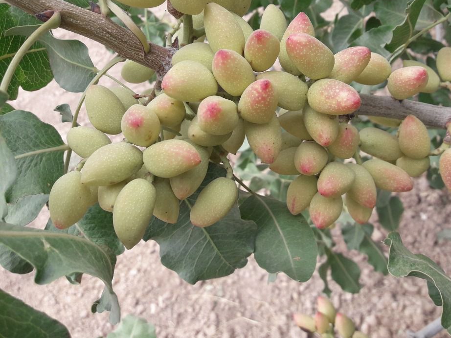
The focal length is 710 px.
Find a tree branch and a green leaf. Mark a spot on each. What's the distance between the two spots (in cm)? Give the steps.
Tree branch: at (440, 114), depth: about 26.6 cm
Green leaf: at (203, 241), depth: about 26.8 cm
Difference across the image: about 10.2 cm
Depth difference = 26.8 - 26.6 = 0.2 cm
Distance = sqrt(difference across the image^2 + depth difference^2) = sqrt(10.2^2 + 0.2^2) = 10.2 cm
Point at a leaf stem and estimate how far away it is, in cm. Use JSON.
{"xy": [83, 97], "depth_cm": 25.5}
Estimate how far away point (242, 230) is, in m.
0.268
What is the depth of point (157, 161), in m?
0.226
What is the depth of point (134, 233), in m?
0.226
